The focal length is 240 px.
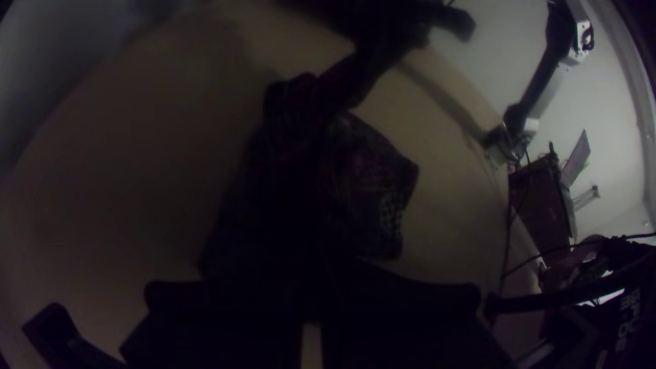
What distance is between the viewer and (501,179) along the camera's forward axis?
413mm

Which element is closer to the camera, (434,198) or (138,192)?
(138,192)

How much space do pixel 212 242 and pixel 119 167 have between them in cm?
13.8

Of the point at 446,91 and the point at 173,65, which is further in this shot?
the point at 446,91

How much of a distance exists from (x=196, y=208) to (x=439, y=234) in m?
0.303

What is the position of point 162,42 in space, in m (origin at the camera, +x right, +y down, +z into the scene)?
(-0.235, -0.232, 0.265)

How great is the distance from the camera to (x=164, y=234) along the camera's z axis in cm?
18.9

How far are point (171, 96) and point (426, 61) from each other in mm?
562

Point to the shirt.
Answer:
(361, 185)

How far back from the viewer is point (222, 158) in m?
0.234

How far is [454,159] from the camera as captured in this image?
0.363m

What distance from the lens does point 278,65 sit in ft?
1.012

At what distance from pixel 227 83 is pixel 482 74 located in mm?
729

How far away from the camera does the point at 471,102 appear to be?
1.620 ft

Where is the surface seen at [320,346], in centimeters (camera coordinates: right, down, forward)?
(0.9, 15.6, 19.6)

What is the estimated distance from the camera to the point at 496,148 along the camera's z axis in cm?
39.5

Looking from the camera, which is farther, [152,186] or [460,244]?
[460,244]

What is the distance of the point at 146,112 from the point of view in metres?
0.222
